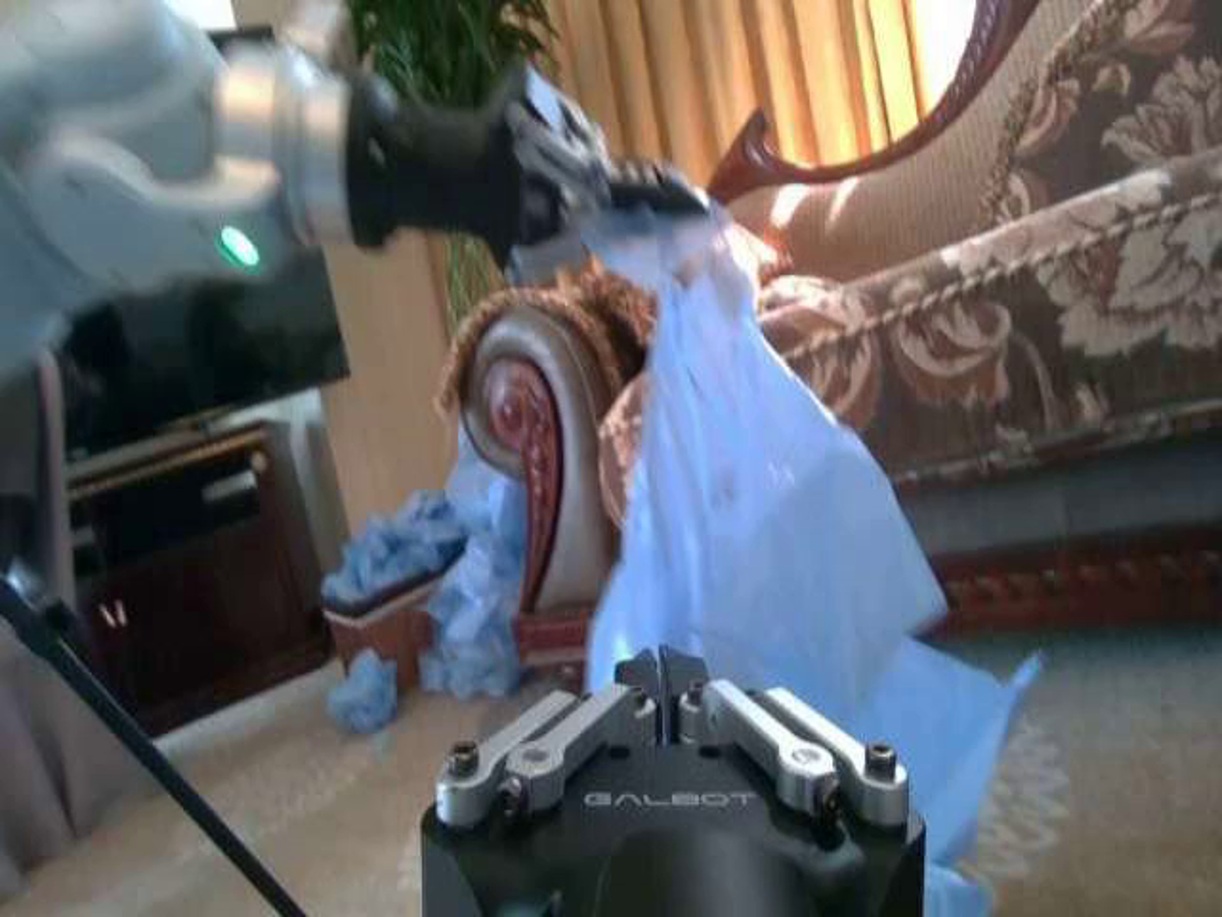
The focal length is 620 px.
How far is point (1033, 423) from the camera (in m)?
0.722
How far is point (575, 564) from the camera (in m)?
1.160
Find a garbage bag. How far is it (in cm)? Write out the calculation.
Position in the image: (363, 702)
Edge pixels: (347, 678), (394, 713)
Span in the image = sqrt((394 - 347)^2 + (713 - 678)^2) = 59 px
Real span: about 12.8 cm
Depth = focal length * real span / span in the image = 620 * 12.8 / 59 = 134.5 cm
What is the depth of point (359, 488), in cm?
244.4
